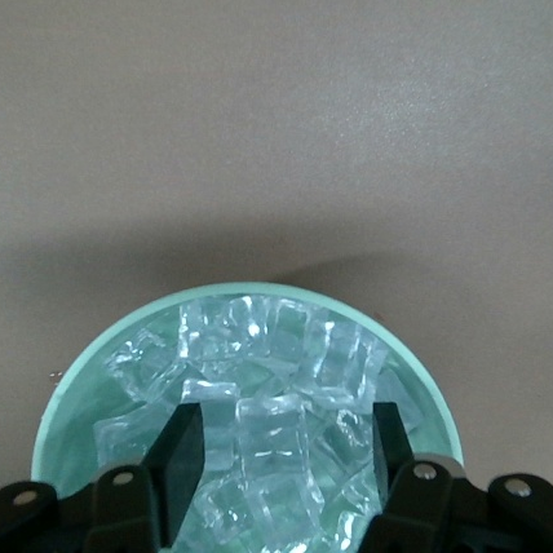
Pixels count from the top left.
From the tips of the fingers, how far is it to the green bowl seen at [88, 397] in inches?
2.6

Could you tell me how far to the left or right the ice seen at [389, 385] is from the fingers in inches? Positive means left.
-1.3

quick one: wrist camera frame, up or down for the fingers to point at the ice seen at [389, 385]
up

